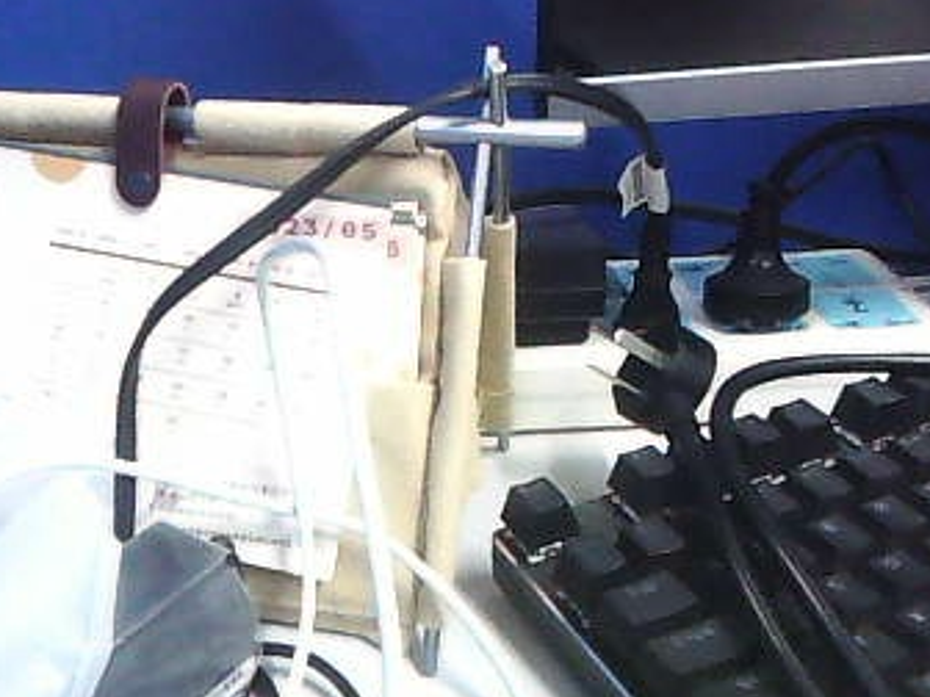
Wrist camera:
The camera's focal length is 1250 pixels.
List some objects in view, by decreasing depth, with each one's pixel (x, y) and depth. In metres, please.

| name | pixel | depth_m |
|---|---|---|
| black power plug | [757, 291] | 0.479 |
| black power plug | [665, 372] | 0.402 |

